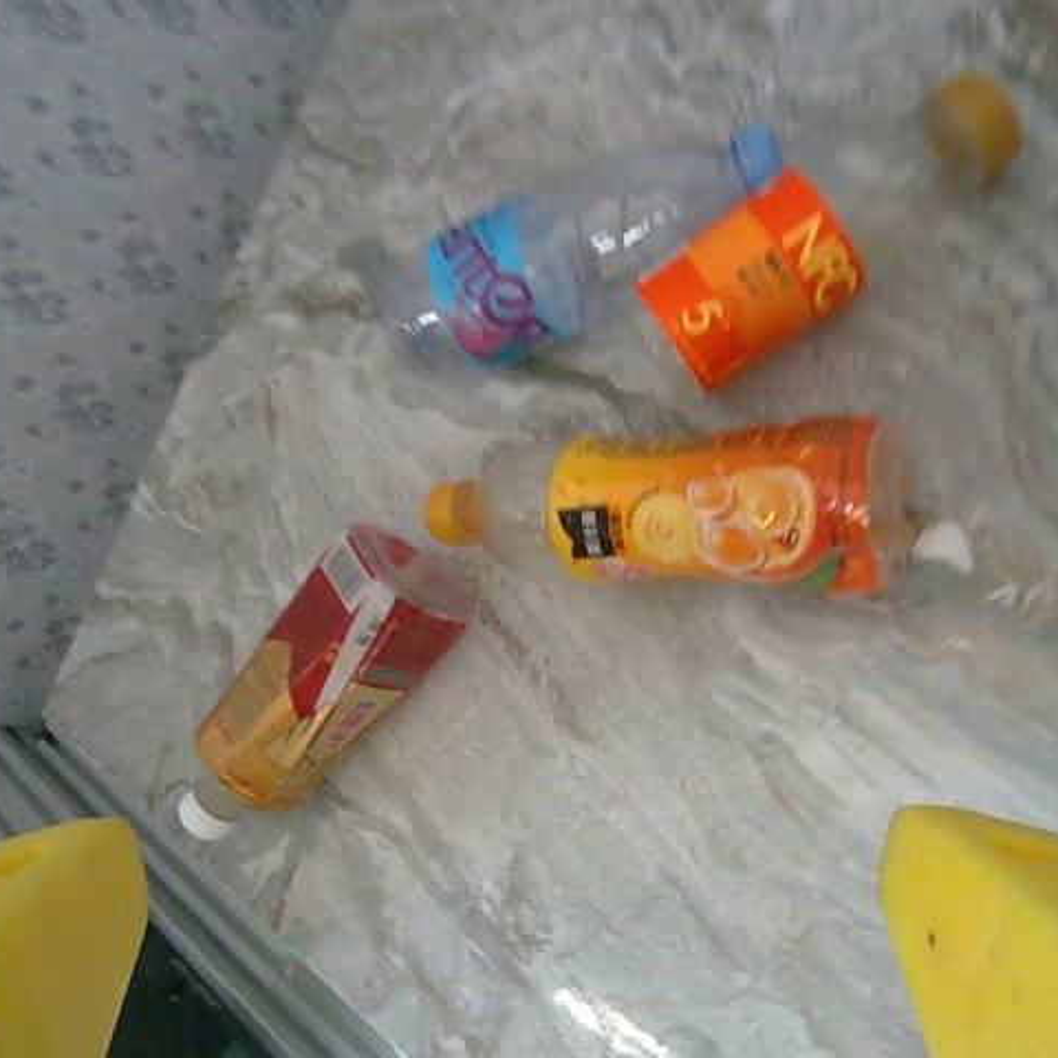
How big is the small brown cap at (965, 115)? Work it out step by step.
Physical span ≈ 3.9 cm
Endpoints: (942, 85), (1004, 168)
Span in pixels = √((1004 − 942)² + (168 − 85)²) = 104 px
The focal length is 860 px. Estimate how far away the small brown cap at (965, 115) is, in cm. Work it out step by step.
Distance = focal length × physical span ÷ span in pixels = 860 × 3.9 ÷ 104 = 32.2 cm
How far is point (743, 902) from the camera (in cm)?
32.5
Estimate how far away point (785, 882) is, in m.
0.32
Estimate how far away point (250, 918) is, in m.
0.46
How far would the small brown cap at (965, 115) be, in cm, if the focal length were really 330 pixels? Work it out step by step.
Distance = focal length × physical span ÷ span in pixels = 330 × 3.9 ÷ 104 = 12.4 cm
